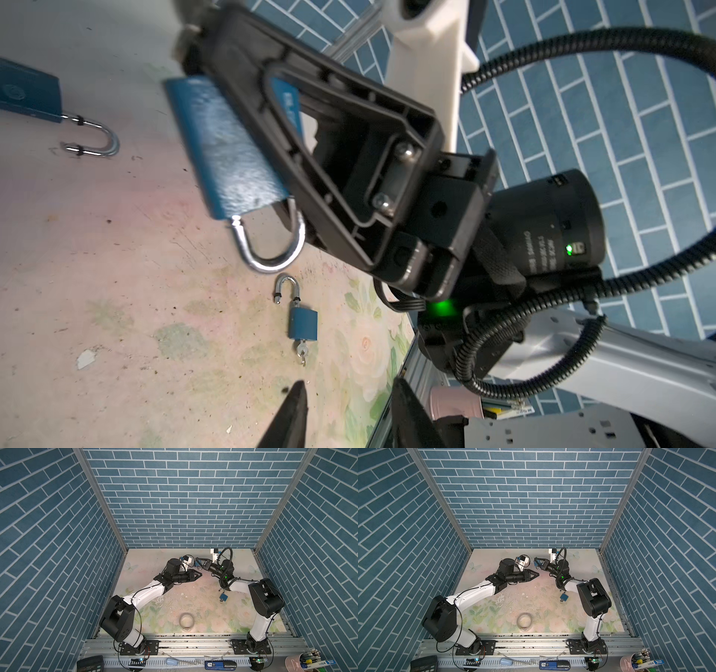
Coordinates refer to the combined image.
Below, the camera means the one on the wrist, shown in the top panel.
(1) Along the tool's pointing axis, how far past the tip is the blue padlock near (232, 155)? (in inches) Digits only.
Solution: 0.4
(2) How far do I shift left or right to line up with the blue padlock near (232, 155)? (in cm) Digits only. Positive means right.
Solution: -3.1
